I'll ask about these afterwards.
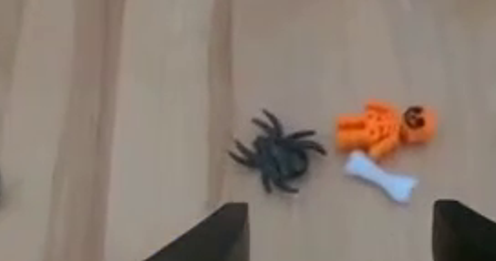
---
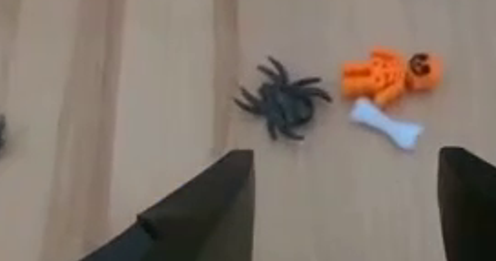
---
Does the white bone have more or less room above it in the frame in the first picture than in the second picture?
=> More
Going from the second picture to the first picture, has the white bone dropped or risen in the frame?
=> Dropped
